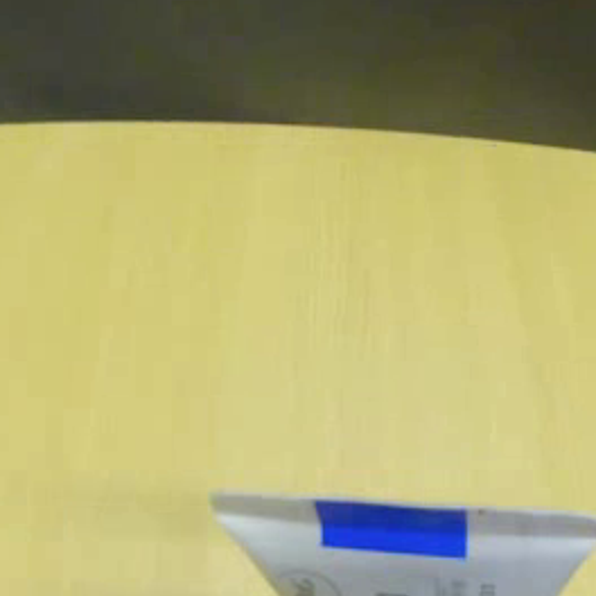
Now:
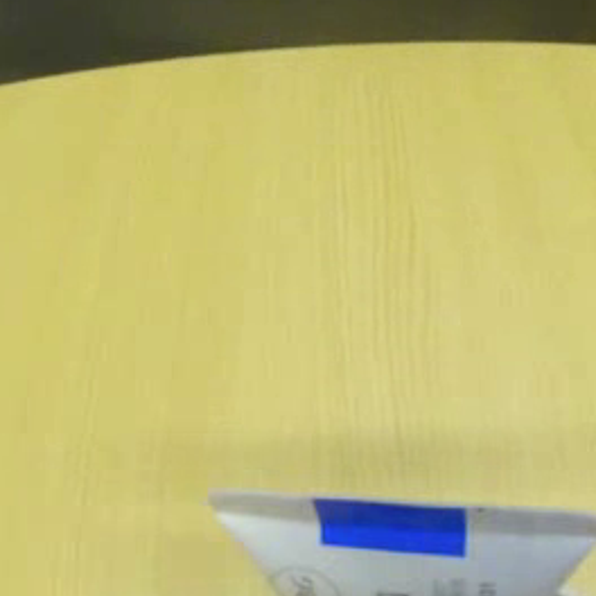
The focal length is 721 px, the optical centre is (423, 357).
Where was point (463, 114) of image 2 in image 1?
[421, 205]
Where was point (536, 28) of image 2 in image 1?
[494, 124]
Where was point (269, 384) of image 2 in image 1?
[252, 419]
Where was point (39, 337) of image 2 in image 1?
[71, 363]
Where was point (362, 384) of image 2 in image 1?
[320, 424]
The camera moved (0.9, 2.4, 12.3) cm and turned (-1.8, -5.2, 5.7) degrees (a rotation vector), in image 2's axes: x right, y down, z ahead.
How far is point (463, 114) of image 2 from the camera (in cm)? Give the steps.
Match in image 1: (421, 205)
Lens distortion: too large to triangulate
Estimated depth ≈ 48.6 cm
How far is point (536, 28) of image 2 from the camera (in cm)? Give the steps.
Match in image 1: (494, 124)
Lens distortion: too large to triangulate
Estimated depth ≈ 57.3 cm
